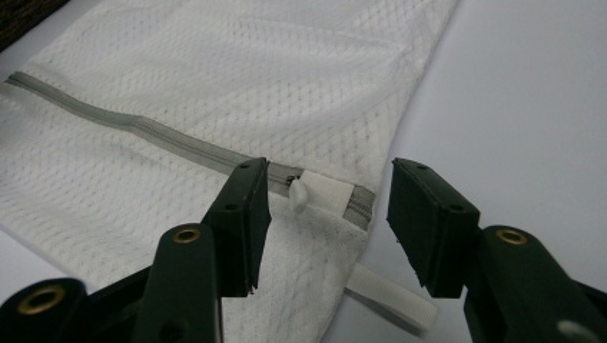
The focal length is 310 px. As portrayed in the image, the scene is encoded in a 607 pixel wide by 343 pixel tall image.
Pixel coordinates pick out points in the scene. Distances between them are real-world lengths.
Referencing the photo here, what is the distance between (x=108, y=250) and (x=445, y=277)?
164 mm

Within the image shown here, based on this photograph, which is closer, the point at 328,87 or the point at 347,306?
the point at 347,306

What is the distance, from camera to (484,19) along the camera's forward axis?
0.223 metres

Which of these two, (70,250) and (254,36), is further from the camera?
(254,36)

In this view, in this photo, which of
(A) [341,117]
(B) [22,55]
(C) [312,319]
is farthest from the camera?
(B) [22,55]

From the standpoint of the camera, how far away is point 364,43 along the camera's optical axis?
0.719ft

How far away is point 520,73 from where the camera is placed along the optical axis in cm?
19.6

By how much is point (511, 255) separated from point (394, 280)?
0.087 metres

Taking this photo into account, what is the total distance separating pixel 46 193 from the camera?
0.187 m

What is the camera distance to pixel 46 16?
0.280 m

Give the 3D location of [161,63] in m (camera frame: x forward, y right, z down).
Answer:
(0.233, -0.106, -0.082)

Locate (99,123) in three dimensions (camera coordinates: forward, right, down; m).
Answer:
(0.210, -0.138, -0.033)

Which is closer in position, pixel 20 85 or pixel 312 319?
pixel 312 319

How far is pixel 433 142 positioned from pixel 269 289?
0.120 m

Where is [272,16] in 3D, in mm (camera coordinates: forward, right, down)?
(246, -23, -124)

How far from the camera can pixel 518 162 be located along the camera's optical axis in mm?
167

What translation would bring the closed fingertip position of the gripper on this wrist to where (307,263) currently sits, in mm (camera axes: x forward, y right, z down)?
(38, -7, 36)

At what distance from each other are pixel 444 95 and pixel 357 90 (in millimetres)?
55

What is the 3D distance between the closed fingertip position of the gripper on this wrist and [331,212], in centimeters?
4.8

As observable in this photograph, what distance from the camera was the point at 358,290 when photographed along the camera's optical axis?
14.4 cm

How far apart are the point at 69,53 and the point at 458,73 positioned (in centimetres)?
29.7

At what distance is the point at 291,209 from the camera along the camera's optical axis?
163 mm

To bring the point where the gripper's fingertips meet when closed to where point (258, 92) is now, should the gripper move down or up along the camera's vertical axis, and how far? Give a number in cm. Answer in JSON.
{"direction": "up", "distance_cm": 6.1}

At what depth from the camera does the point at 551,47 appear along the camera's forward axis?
8.04 inches

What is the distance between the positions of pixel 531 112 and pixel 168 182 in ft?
0.713

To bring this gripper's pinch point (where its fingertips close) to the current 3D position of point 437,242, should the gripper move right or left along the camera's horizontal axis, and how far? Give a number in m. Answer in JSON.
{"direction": "right", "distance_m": 0.024}

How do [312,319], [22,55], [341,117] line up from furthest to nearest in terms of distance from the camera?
1. [22,55]
2. [341,117]
3. [312,319]
